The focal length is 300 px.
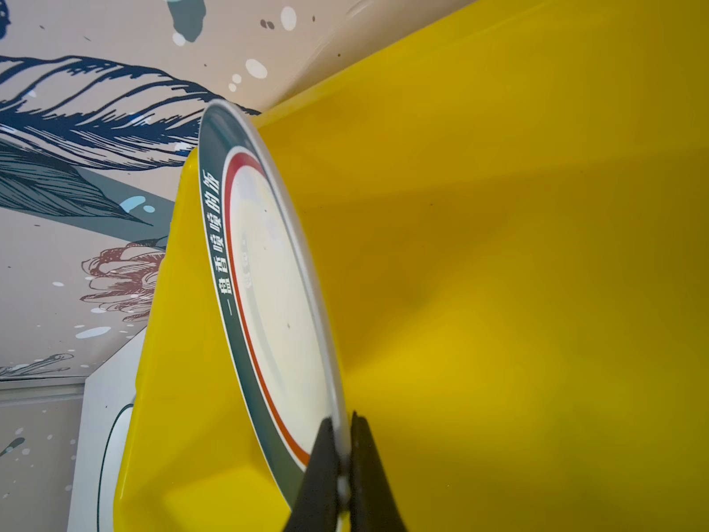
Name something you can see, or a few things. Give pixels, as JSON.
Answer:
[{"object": "dark-rimmed plate", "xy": [279, 299]}]

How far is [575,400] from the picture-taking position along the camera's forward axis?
13.5 centimetres

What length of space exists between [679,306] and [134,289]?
0.521m

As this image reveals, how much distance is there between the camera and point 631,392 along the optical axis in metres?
0.126

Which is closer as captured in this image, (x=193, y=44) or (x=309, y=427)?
(x=309, y=427)

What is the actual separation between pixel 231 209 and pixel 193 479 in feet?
0.629

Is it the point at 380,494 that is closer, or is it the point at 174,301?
the point at 380,494

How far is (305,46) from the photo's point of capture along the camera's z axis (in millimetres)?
203

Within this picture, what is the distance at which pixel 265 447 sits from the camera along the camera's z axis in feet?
0.583

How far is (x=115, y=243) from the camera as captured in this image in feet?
1.064

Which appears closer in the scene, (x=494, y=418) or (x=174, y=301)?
(x=494, y=418)

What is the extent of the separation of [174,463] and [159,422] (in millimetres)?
31

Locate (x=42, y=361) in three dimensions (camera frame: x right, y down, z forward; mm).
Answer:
(-587, 169, 544)

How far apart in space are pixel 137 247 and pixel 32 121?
15.7cm

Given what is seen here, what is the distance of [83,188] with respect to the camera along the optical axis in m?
0.258

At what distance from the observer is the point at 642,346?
0.126 metres

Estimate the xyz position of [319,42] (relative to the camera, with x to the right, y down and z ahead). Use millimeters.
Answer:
(-24, -144, 203)

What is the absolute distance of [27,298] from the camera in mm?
372
